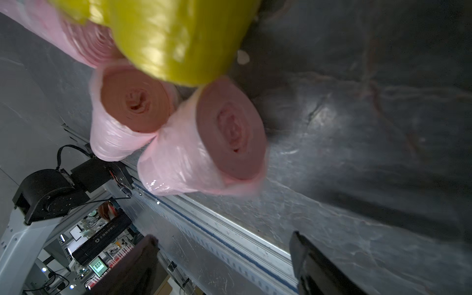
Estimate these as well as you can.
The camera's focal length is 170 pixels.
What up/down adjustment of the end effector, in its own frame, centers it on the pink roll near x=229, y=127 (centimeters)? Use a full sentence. The TCP, moving up or down in gripper coordinates to center on the pink roll near x=229, y=127, needs to go 6 centimeters up.
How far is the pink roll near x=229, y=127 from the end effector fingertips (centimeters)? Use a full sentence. The separation between the fingertips and the pink roll near x=229, y=127 measures 6 centimeters.
